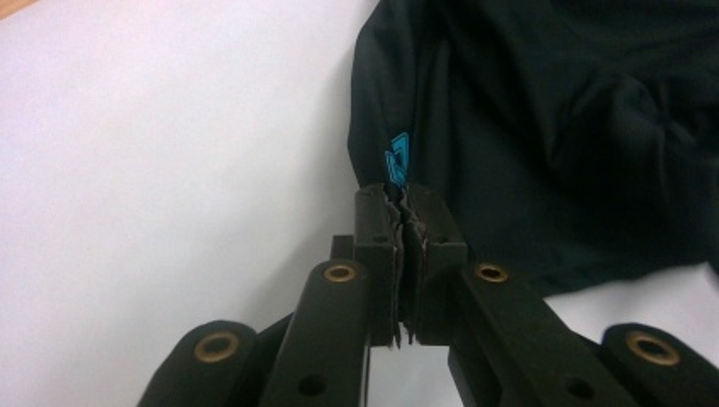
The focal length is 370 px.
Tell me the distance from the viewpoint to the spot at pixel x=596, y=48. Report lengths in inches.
Approximately 7.2 inches.

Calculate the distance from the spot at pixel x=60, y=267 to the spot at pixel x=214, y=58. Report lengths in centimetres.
Estimated: 11.5 centimetres.

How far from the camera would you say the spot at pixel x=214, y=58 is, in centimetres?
18.4 centimetres from the camera.

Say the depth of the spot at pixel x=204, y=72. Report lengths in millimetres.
Maybe 180 millimetres.

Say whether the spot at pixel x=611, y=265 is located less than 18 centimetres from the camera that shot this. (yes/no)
Yes.

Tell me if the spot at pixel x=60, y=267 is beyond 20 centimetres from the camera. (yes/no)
No.

